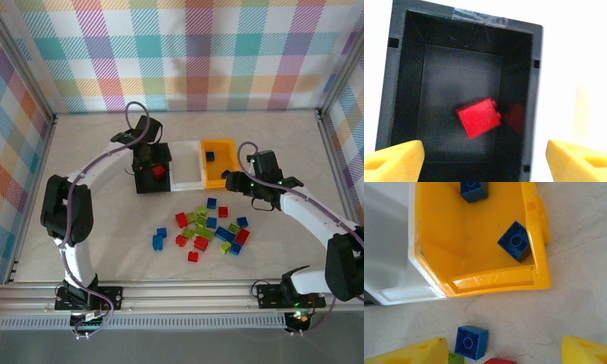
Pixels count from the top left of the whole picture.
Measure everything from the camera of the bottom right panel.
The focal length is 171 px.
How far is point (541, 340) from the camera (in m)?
0.185
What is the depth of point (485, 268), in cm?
21.8
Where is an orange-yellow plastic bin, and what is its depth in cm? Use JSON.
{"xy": [537, 254], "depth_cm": 13.6}
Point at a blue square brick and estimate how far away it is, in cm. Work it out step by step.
Pixel: (470, 341)
Opposite edges: (456, 340), (487, 345)
Apparent span = √((487 - 456)² + (345 - 340)²) = 31 px
True span ≈ 3.7 cm
Depth = focal length × true span / apparent span = 171 × 3.7 / 31 = 20.4 cm
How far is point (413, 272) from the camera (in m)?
0.274
